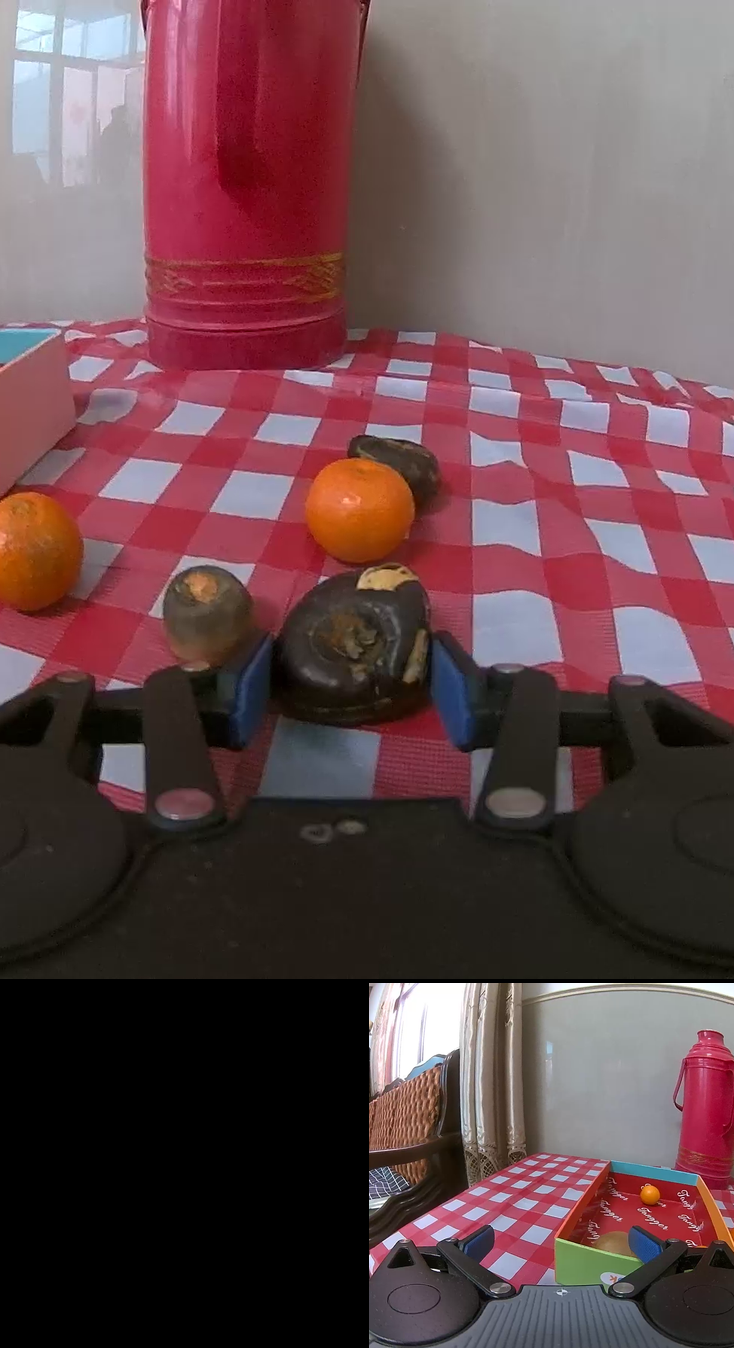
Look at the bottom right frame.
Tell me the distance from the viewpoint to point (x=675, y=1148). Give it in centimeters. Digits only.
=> 50.4
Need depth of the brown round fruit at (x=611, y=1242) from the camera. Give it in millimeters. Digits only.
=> 176
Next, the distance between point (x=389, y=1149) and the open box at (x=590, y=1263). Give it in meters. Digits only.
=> 0.580
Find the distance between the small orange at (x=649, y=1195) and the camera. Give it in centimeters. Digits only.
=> 30.8
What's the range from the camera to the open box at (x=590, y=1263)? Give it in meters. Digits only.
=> 0.151
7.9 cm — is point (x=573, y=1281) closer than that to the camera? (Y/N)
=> N.
